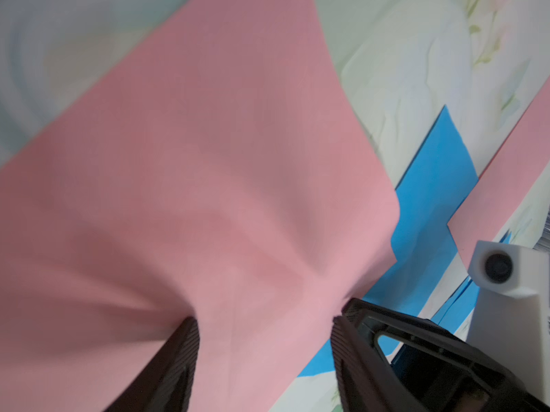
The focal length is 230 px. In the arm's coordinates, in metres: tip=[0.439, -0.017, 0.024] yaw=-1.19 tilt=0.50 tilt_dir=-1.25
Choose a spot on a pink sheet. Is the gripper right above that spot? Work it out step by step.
Pink sheet: pixel (202, 195)
Spot straight below the gripper: (249, 295)
Offset right in the image ≈ -0.016 m
Offset up in the image ≈ 0.055 m
Image right, in the arm's axes = (cos(yaw), sin(yaw)) = (cos(-1.19), sin(-1.19)) = (0.372, -0.928)
Image up, in the arm's axes = (-sin(yaw), cos(yaw)) = (0.928, 0.372)
Move = offset right × image right + offset up × image up = -0.016 × (0.372, -0.928) + 0.055 × (0.928, 0.372) = (0.045, 0.035) m
New position = tip + move = (0.439, -0.017) + (0.045, 0.035) = (0.484, 0.018) m
Distance to move = √(0.045² + 0.035²) = 0.057 m
Lined up (within 0.02 m)? 0.057 ≥ 0.02, so no
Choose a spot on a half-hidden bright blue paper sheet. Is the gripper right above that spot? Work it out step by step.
Half-hidden bright blue paper sheet: pixel (438, 181)
Spot straight below the gripper: (249, 295)
Offset right in the image ≈ 0.136 m
Offset up in the image ≈ 0.027 m
Image right, in the arm's axes = (cos(yaw), sin(yaw)) = (cos(-1.19), sin(-1.19)) = (0.372, -0.928)
Image up, in the arm's axes = (-sin(yaw), cos(yaw)) = (0.928, 0.372)
Move = offset right × image right + offset up × image up = 0.136 × (0.372, -0.928) + 0.027 × (0.928, 0.372) = (0.076, -0.116) m
New position = tip + move = (0.439, -0.017) + (0.076, -0.116) = (0.515, -0.133) m
Distance to move = √(0.076² + (-0.116)²) = 0.139 m
Lined up (within 0.02 m)? 0.139 ≥ 0.02, so no
